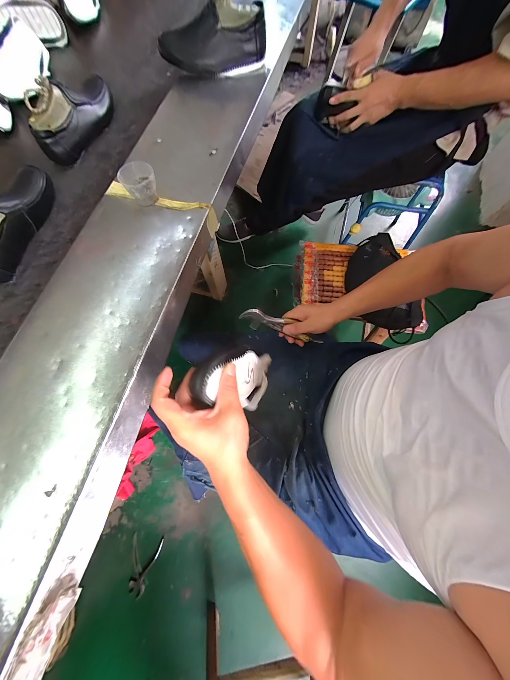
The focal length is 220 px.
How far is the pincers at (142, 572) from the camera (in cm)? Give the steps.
Opposite edges: (136, 533), (130, 593)
Physical span parallel to the image plane ≈ 22.5 cm
Apparent span = √((136 − 130)² + (593 − 533)²) = 60 px
Distance from the camera = focal length × physical span ÷ apparent span = 220 × 22.5 ÷ 60 = 82.5 cm
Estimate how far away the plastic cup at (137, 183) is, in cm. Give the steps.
Opposite edges: (140, 160), (140, 204)
Physical span parallel to the image plane ≈ 8.8 cm
Apparent span = 204 − 160 = 44 px
Distance from the camera = focal length × physical span ÷ apparent span = 220 × 8.8 ÷ 44 = 44.0 cm
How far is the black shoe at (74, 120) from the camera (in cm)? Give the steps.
Opposite edges: (60, 83), (61, 165)
Physical span parallel to the image plane ≈ 19.5 cm
Apparent span = √((61 − 60)² + (165 − 83)²) = 82 px
Distance from the camera = focal length × physical span ÷ apparent span = 220 × 19.5 ÷ 82 = 52.3 cm
